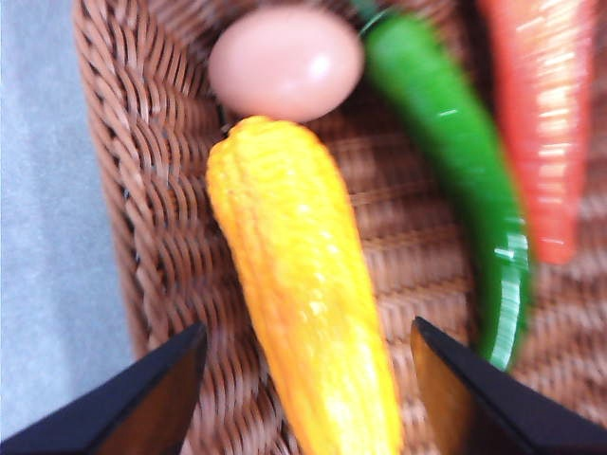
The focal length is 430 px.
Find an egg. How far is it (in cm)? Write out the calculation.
Pixel: (285, 62)
Endpoints: (211, 52), (362, 70)
Apparent size = √((362 - 211)² + (70 - 52)²) = 152 px
Real size ≈ 6.0 cm
Distance = focal length × real size / apparent size = 430 × 6.0 / 152 = 17.0 cm
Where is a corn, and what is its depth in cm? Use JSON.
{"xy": [303, 380], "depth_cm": 14.0}
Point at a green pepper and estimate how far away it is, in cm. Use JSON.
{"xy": [455, 161], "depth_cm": 16.8}
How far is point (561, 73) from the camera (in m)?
0.15
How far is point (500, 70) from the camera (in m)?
0.16
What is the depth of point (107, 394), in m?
0.08
